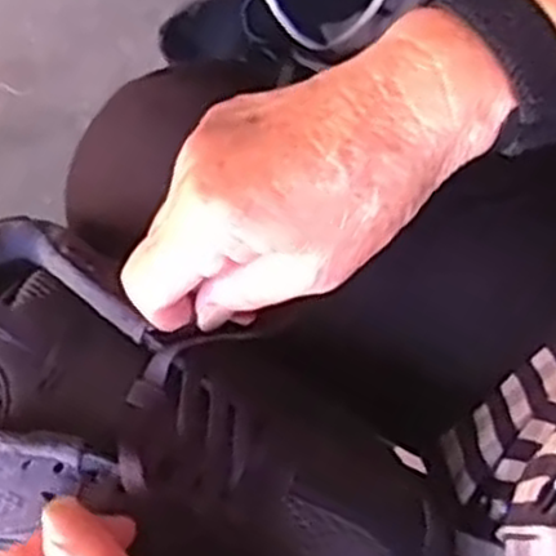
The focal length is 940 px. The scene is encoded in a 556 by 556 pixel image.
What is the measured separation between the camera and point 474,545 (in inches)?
14.80

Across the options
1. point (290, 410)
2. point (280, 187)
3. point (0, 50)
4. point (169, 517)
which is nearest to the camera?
point (280, 187)

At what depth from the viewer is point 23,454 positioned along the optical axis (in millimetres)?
308

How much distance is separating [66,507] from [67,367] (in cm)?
5.3

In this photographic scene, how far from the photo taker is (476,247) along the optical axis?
0.408 meters

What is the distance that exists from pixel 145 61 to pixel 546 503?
0.634 m

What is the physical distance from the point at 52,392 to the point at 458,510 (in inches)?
6.65

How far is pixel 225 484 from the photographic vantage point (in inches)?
13.37

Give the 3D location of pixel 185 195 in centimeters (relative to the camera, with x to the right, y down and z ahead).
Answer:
(-3.0, -2.7, 30.4)

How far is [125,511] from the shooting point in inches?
12.77

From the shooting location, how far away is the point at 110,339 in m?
0.345

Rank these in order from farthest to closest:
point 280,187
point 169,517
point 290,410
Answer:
point 290,410 > point 169,517 > point 280,187

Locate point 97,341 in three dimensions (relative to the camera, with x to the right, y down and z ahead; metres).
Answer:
(-0.066, 0.023, 0.343)

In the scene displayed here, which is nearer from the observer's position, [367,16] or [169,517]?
[169,517]

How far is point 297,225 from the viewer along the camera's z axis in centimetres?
30.3

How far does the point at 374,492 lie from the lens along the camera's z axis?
0.361m

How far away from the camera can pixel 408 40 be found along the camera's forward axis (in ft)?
1.024

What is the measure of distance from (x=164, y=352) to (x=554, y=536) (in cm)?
14.7

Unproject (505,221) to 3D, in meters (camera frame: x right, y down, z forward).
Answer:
(0.099, -0.025, 0.422)

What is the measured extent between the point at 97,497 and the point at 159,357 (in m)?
0.056

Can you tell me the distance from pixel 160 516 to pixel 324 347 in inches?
4.30

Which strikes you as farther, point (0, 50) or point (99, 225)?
point (0, 50)

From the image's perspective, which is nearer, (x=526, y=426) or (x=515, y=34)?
(x=515, y=34)
